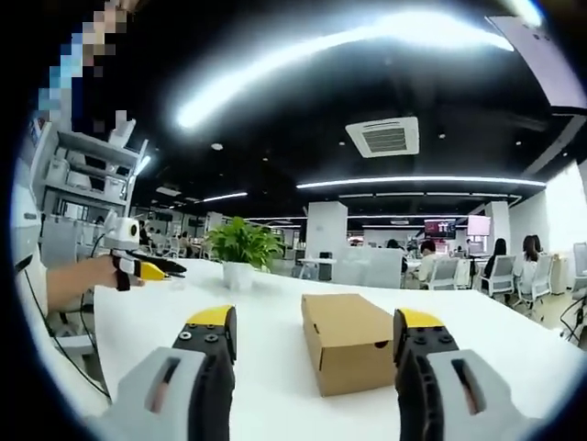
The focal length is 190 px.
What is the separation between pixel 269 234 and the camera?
0.876 meters

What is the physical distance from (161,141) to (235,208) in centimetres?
308.0

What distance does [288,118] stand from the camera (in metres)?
2.323

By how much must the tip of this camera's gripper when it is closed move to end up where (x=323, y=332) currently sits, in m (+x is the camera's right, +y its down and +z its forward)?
(0.011, 0.100, 0.119)

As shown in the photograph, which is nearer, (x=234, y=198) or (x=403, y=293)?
(x=403, y=293)

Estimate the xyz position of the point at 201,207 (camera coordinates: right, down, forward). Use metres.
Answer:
(-3.225, -0.505, 5.202)

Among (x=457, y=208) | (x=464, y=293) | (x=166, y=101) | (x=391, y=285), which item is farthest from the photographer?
(x=457, y=208)

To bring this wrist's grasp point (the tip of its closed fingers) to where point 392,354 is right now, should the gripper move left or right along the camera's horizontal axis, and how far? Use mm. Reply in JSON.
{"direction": "right", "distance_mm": 107}

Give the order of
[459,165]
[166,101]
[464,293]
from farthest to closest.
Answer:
[459,165], [166,101], [464,293]

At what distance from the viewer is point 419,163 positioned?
2967 mm

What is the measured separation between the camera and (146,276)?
0.208 metres

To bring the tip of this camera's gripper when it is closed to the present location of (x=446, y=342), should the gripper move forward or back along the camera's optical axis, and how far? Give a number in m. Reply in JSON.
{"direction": "back", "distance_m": 0.073}

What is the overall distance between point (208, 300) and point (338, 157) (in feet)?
10.355

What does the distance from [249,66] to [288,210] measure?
4.237 meters

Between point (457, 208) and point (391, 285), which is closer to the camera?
point (391, 285)

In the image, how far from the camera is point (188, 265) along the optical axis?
1228mm

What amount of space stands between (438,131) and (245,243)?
285.2cm

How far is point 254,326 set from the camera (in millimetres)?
438

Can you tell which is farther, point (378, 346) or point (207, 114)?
point (207, 114)

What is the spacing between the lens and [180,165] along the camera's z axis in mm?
3531

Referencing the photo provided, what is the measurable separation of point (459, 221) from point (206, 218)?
755.0 centimetres

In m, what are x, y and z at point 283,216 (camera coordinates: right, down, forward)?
(-0.672, -0.211, 5.409)

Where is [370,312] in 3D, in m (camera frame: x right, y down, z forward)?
(0.123, 0.175, 0.338)

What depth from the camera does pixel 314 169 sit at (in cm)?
376.6

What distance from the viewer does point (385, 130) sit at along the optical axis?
211.8 cm

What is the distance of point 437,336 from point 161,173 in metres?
5.460

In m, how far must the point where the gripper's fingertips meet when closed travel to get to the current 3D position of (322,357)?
0.134
